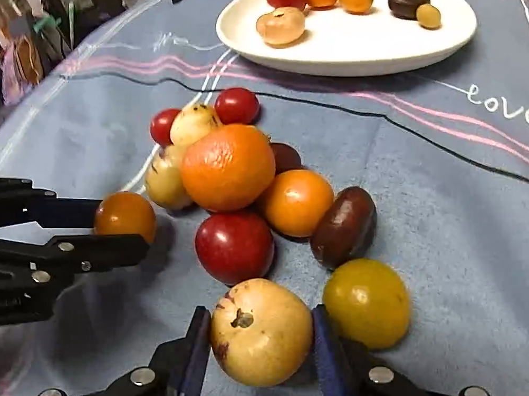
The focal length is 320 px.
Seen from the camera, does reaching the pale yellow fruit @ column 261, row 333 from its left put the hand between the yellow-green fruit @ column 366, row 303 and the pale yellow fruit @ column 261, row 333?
no
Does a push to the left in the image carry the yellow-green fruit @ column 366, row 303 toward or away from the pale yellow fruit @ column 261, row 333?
toward
